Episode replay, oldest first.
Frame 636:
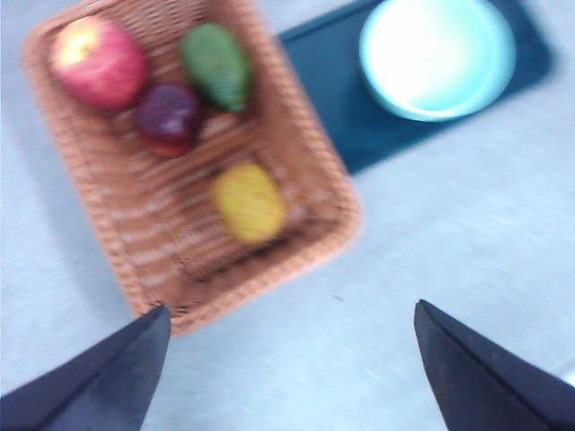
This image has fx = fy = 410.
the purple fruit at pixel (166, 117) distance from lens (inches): 13.2
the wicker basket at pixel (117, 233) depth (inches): 13.0
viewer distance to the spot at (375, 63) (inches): 14.7
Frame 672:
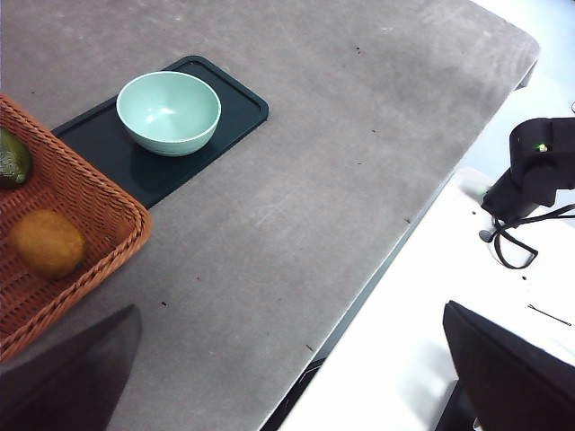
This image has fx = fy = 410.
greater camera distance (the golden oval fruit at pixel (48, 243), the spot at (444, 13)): spot at (444, 13)
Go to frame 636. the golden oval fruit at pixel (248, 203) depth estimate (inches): 13.2
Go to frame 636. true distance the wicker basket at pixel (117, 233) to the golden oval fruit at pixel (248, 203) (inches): 4.2
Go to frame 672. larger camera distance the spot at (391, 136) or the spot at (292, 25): spot at (292, 25)
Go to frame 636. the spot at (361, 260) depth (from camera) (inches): 15.2
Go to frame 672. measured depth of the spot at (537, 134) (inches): 17.9
